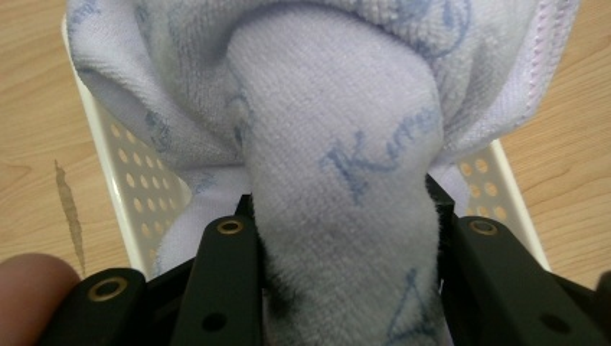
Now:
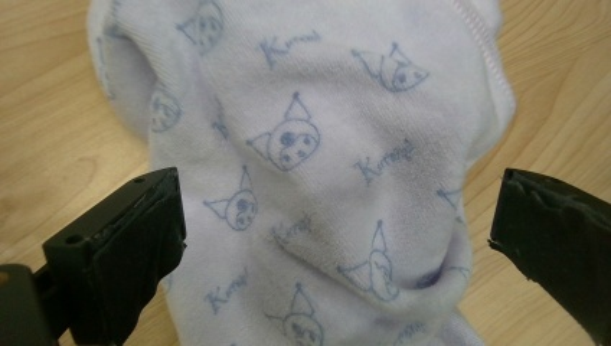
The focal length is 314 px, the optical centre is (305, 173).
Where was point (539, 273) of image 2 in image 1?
on the gripper
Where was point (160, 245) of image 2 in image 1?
on the gripper
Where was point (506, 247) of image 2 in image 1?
on the gripper
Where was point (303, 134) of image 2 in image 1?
out of view
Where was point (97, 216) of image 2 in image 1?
on the gripper
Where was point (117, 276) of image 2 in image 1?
on the gripper
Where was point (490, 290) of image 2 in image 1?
out of view
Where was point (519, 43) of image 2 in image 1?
out of view
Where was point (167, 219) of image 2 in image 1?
on the gripper
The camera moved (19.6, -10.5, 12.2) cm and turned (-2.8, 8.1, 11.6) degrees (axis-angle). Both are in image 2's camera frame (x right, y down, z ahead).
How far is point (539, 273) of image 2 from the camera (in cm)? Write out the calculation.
Same point in image 1: it moves with the camera, so can't triangulate
Depth by eye ≈ 7.5 cm
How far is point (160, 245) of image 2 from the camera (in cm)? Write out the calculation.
Same point in image 1: it moves with the camera, so can't triangulate
Depth by eye ≈ 7.7 cm
